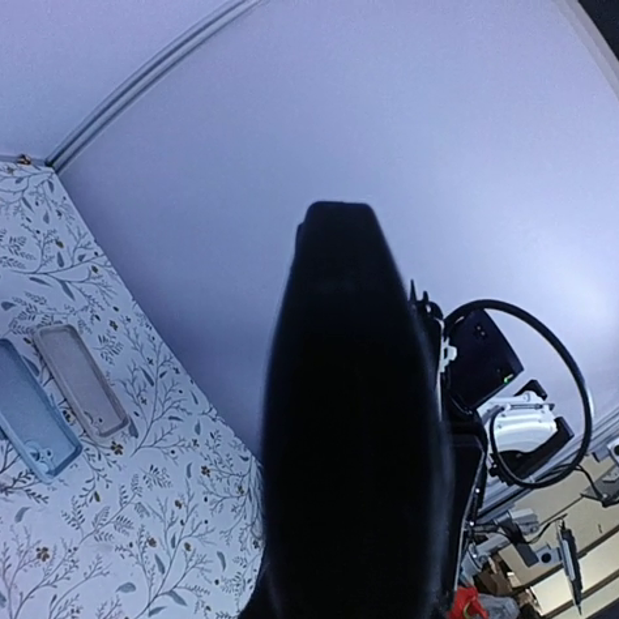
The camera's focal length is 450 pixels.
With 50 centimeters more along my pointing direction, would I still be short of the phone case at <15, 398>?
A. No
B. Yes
A
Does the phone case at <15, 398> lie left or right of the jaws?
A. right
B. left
B
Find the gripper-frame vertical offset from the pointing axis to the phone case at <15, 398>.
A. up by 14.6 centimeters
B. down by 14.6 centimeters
B
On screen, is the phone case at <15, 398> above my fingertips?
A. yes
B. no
A
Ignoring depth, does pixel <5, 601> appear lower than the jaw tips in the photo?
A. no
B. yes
B
